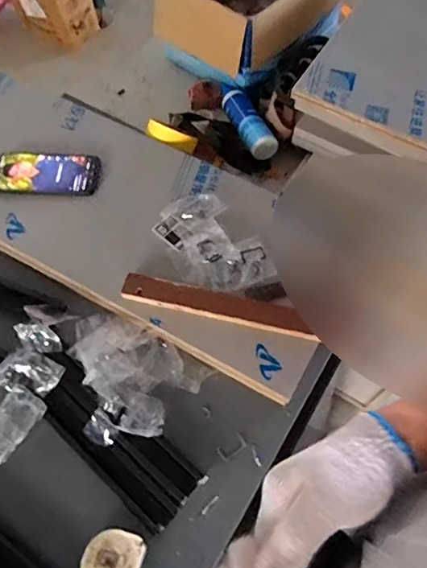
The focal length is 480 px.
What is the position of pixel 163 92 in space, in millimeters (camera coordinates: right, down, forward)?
(-102, -390, 983)

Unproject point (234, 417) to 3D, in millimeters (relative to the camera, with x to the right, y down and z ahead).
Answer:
(28, 179, 642)

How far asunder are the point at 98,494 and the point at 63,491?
4.6cm

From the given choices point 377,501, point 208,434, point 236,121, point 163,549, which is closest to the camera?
point 377,501

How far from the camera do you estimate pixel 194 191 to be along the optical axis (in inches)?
30.08

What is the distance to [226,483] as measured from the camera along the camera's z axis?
604 millimetres

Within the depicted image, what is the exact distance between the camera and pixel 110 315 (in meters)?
0.712

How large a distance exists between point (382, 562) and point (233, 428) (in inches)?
13.61

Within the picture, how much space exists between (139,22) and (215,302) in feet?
5.236

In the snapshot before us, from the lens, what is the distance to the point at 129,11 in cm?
191.8

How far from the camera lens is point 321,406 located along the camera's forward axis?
134.7cm

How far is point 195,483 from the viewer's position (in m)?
0.600

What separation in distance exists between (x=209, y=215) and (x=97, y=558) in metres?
0.468

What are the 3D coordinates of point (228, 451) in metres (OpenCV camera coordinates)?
(0.020, 0.217, 0.621)

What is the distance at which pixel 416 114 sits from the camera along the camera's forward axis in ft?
2.184

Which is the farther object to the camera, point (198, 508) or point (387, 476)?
point (198, 508)

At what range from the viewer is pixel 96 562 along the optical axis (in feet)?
1.820

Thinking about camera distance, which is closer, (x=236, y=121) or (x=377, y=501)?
(x=377, y=501)

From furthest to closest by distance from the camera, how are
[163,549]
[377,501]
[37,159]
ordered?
[37,159] → [163,549] → [377,501]

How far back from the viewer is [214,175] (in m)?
0.766

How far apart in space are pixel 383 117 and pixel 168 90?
482 mm

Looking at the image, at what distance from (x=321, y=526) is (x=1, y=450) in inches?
18.11

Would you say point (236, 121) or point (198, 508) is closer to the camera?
point (198, 508)
